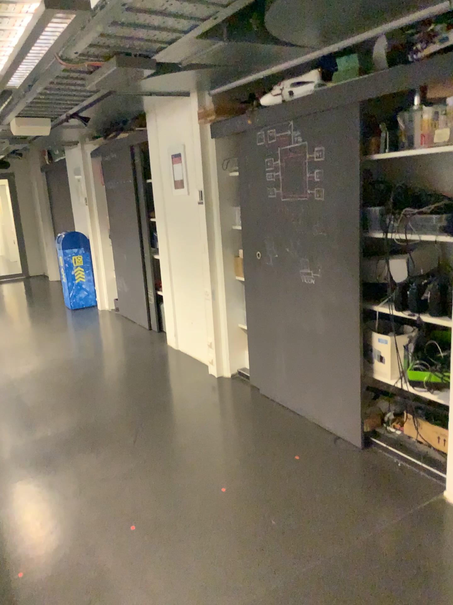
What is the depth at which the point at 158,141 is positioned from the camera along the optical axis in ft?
15.1

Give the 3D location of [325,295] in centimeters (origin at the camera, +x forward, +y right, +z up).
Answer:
(293, 59, 0)

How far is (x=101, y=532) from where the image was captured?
231cm

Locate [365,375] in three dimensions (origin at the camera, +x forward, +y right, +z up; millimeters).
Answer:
(3062, 857, -488)

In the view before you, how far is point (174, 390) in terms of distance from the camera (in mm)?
3951

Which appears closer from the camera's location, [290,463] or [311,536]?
[311,536]

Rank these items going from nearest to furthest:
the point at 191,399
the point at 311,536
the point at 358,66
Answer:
1. the point at 311,536
2. the point at 358,66
3. the point at 191,399

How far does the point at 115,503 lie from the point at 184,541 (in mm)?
484

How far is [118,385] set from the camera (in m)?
4.13

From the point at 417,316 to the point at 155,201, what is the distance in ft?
9.89

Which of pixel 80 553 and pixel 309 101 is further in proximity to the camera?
pixel 309 101

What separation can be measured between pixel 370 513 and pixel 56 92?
2765mm

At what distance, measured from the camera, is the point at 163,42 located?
2072 mm

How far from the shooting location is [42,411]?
3705mm

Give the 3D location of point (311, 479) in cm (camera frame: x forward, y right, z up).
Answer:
(261, 45, -96)

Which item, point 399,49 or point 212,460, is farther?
point 212,460

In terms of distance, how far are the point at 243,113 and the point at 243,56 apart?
943 mm

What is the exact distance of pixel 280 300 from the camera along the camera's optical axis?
11.0ft

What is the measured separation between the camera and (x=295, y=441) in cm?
302

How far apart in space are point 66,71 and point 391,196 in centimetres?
184

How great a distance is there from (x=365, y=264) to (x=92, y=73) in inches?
69.8

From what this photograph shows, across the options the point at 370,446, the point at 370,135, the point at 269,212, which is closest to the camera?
the point at 370,135

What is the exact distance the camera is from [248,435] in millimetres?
3141
